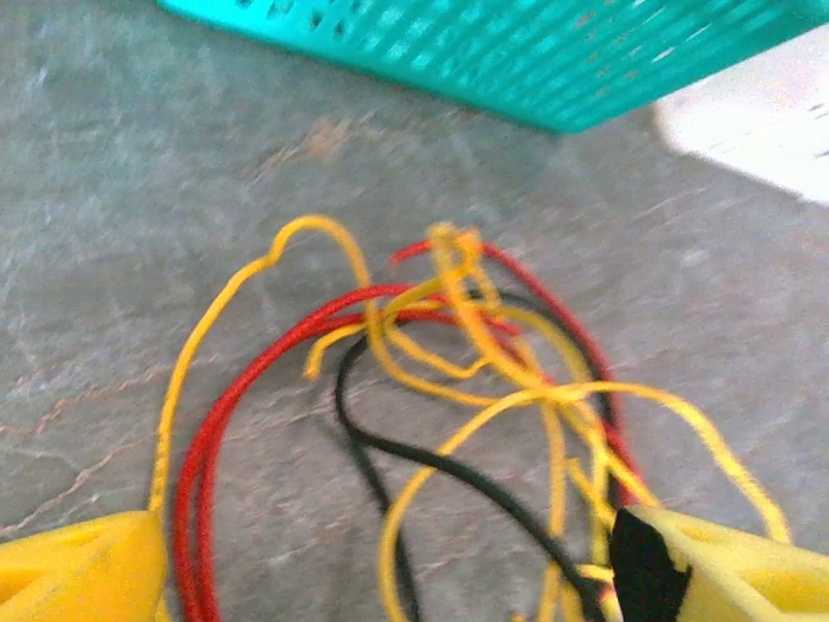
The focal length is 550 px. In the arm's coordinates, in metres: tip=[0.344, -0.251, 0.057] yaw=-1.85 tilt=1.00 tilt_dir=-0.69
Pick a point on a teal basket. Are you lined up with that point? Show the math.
Teal basket: pixel (561, 65)
Spot straight below the gripper: (285, 550)
Error right in the picture: about 0.075 m
Error up in the picture: about 0.161 m
Picture right, in the arm's axes = (cos(yaw), sin(yaw)) = (cos(-1.85), sin(-1.85)) = (-0.276, -0.961)
Picture up, in the arm's axes = (-sin(yaw), cos(yaw)) = (0.961, -0.276)
Move = error right * picture right + error up * picture up = 0.075 * (-0.276, -0.961) + 0.161 * (0.961, -0.276) = (0.134, -0.117) m
New position = tip + move = (0.344, -0.251) + (0.134, -0.117) = (0.478, -0.368) m
Length of the move = sqrt(0.134^2 + (-0.117)^2) = 0.178 m
Lined up (within 0.02 m)? 0.178 >= 0.02, so no
